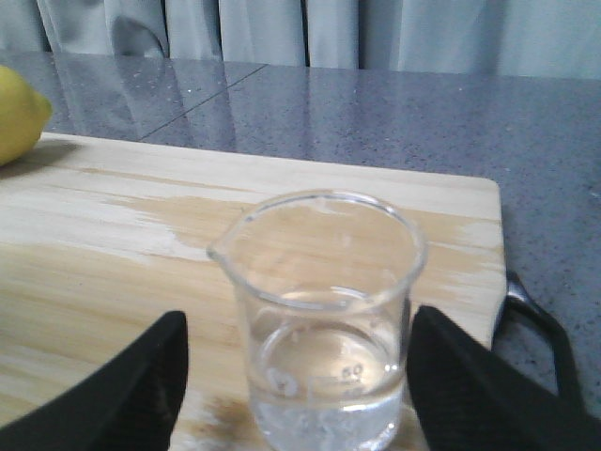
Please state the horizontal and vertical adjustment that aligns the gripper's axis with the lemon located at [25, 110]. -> 17.0 centimetres to the left and 3.1 centimetres up
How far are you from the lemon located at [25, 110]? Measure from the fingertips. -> Approx. 26.1 centimetres
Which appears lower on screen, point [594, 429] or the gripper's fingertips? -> Point [594, 429]
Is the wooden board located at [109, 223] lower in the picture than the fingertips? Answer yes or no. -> No
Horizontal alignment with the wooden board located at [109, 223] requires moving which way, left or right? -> Left
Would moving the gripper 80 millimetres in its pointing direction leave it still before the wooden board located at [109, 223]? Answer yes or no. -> Yes
